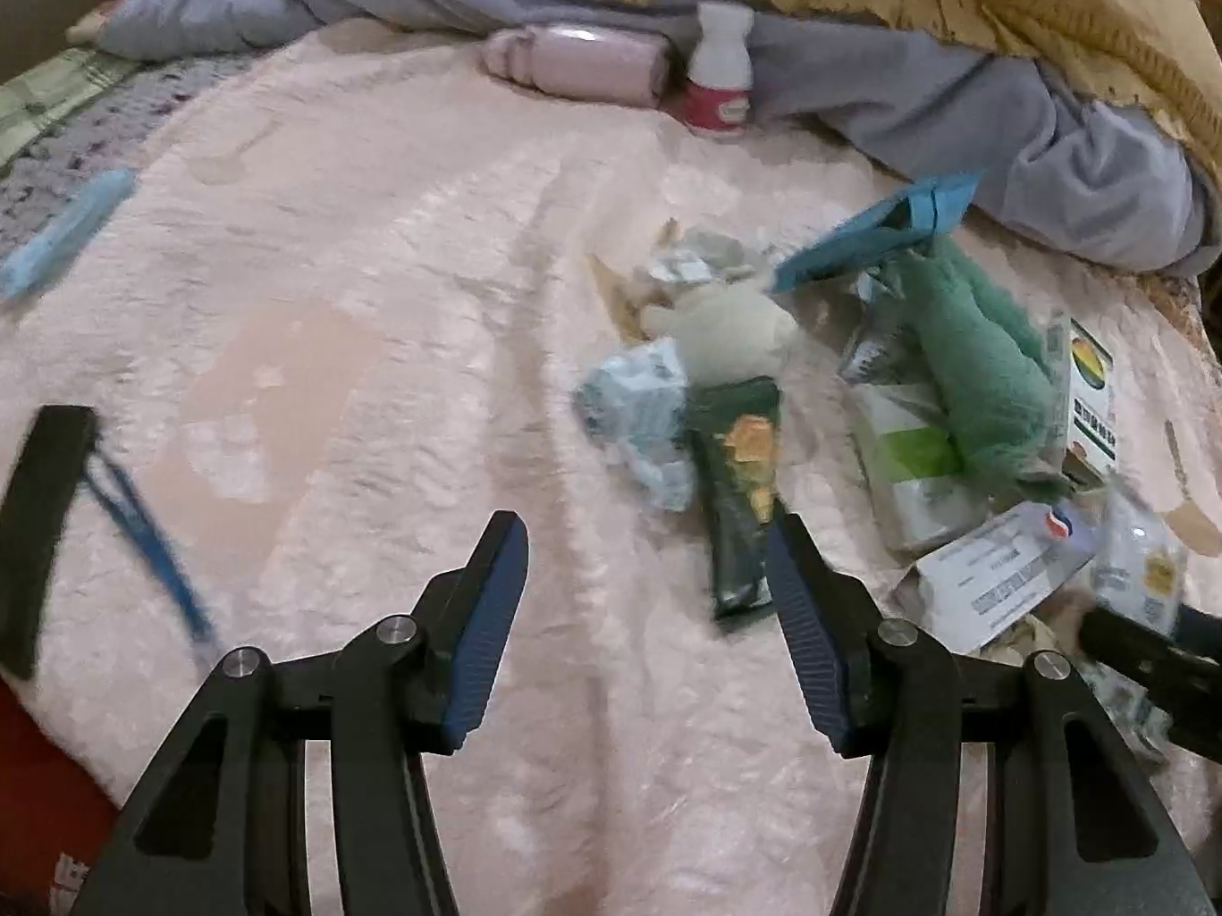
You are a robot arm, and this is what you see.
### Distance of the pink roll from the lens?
About 14.8 inches from the camera.

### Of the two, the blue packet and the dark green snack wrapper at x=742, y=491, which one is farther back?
The blue packet is more distant.

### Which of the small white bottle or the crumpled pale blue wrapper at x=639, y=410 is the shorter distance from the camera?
The crumpled pale blue wrapper, it seems.

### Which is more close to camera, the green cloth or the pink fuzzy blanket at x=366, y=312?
The green cloth is the nearer one.

